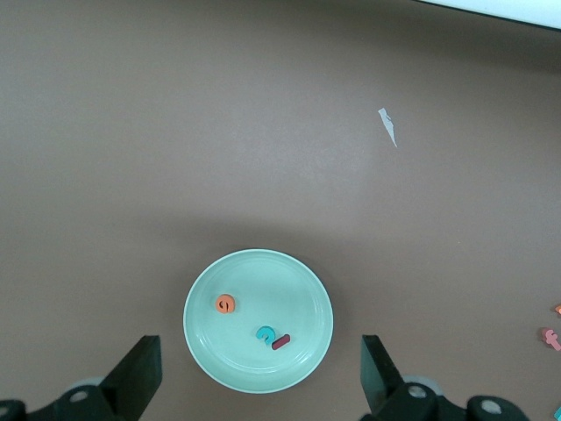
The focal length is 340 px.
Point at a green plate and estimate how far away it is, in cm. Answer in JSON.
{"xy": [277, 293], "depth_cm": 46.3}
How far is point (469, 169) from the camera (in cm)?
45.8
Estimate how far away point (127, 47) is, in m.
0.442
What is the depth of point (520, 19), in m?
0.437
